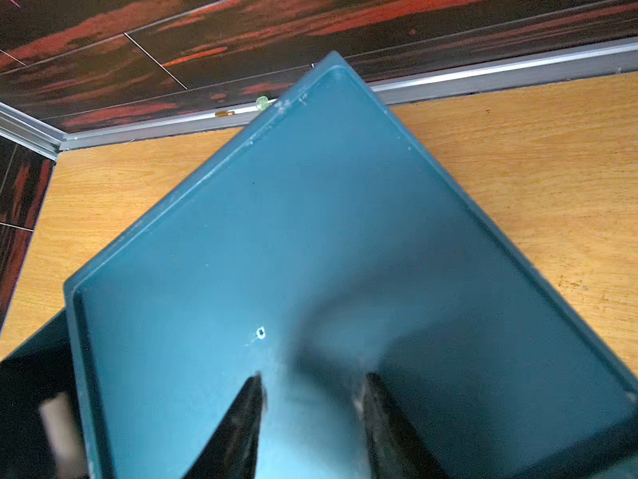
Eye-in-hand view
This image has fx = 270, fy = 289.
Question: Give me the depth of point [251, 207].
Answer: About 131 mm from the camera.

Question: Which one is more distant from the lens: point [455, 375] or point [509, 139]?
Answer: The farther one is point [509, 139].

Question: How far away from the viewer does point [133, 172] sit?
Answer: About 496 mm.

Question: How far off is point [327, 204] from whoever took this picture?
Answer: About 119 mm.

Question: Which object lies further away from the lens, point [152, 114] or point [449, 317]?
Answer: I think point [152, 114].

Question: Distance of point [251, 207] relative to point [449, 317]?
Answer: About 94 mm.

